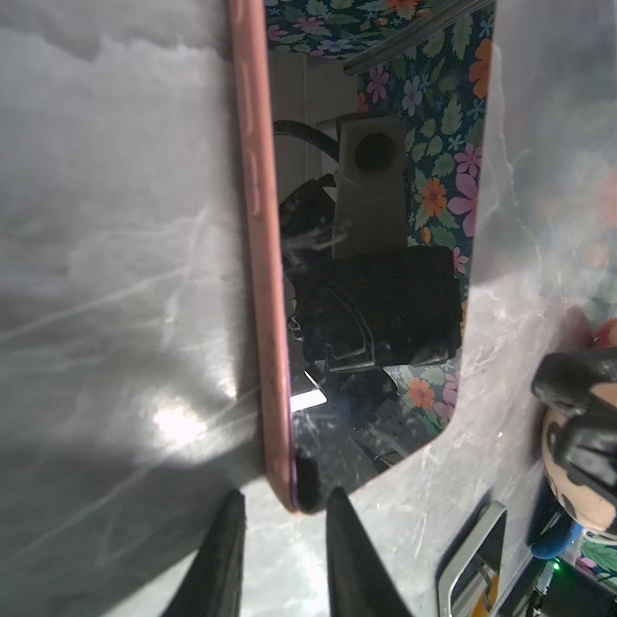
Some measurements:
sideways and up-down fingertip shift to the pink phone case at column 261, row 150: Left: 0.5 centimetres; up: 8.4 centimetres
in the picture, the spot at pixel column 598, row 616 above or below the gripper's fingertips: Below
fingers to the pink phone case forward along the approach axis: 1.5 centimetres
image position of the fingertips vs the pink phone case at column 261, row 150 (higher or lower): Lower
